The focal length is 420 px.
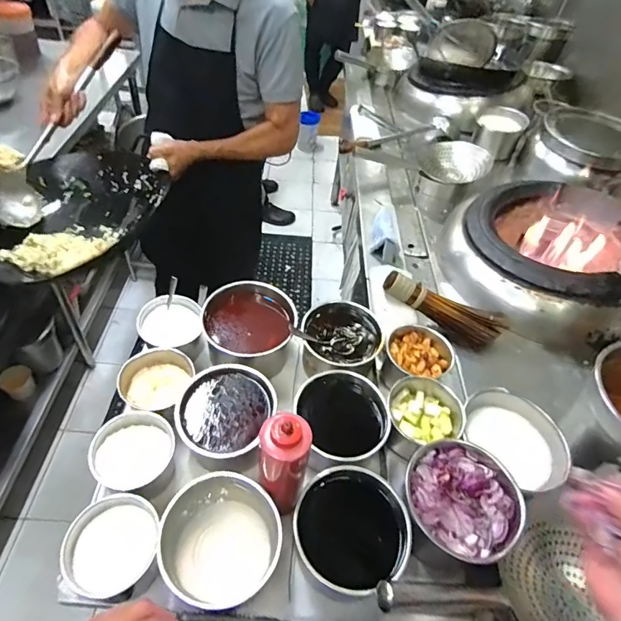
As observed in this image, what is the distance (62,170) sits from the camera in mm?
996

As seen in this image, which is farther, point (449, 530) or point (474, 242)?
point (474, 242)

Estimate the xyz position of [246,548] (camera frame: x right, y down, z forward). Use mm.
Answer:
(-89, 327, 582)

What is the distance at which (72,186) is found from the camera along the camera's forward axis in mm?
1012

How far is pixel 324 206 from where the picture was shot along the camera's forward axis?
2675 mm

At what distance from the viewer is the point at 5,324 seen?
1.168 metres

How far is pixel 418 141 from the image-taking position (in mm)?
1577

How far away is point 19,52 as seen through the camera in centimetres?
153.6

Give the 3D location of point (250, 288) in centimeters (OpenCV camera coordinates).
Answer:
(-12.1, -4.3, 82.6)

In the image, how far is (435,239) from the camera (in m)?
1.242

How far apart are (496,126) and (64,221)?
4.783ft

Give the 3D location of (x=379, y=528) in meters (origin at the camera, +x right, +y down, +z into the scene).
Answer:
(0.122, 0.388, 0.762)

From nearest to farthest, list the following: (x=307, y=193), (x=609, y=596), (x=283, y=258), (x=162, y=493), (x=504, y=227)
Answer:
(x=609, y=596) < (x=162, y=493) < (x=504, y=227) < (x=283, y=258) < (x=307, y=193)

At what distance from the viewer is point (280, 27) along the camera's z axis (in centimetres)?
88.0

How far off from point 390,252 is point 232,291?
42.0 cm

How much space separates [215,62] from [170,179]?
273mm

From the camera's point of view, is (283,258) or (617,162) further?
(283,258)

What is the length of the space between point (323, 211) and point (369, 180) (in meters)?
1.360

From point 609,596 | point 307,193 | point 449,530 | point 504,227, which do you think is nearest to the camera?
point 609,596

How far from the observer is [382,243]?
1.040 m

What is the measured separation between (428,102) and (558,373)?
137.3 cm

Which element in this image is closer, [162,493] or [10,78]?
[162,493]

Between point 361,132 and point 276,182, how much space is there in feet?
4.186
